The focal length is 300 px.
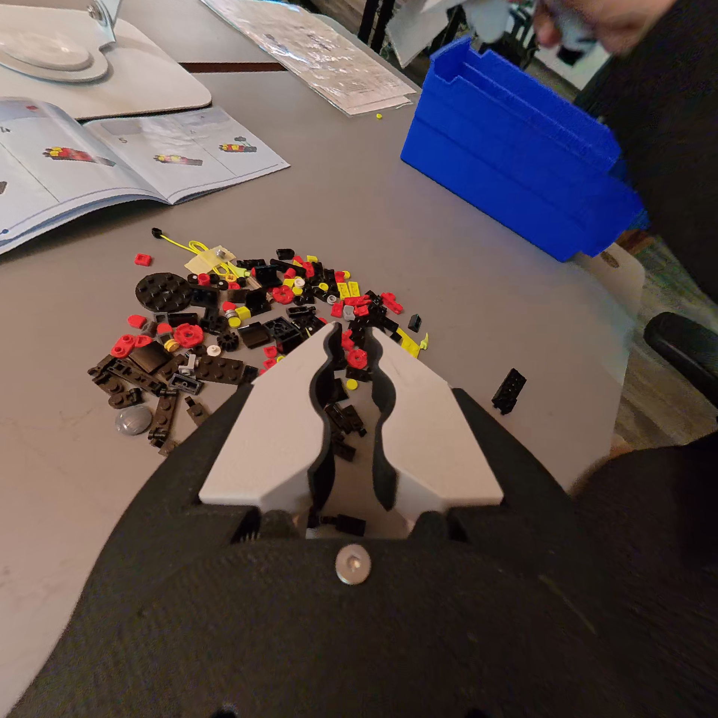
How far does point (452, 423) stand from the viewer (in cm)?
8.2

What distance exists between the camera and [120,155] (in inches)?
9.54

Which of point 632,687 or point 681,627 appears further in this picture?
point 681,627

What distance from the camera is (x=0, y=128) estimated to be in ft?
0.635

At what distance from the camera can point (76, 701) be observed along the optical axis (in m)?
0.038

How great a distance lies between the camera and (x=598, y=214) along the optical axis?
351 mm

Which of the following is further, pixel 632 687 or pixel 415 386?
pixel 415 386

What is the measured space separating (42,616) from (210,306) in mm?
164

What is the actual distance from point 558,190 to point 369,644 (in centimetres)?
45.2

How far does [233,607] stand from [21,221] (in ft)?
0.834

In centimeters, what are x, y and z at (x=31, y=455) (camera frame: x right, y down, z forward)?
(-15.2, 4.5, 14.0)

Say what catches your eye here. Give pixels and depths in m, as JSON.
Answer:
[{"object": "grey counter", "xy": [485, 279], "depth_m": 0.335}, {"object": "blue bin", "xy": [516, 155], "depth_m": 0.342}, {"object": "open instruction booklet", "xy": [128, 163], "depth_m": 0.241}]

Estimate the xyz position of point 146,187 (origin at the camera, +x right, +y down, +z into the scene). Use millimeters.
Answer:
(-160, -129, 227)

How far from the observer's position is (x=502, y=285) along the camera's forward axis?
1.116 ft

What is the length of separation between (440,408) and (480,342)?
21.6cm

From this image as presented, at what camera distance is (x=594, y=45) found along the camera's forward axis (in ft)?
0.886

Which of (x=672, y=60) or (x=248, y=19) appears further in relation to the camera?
(x=248, y=19)

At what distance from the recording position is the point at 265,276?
0.228m
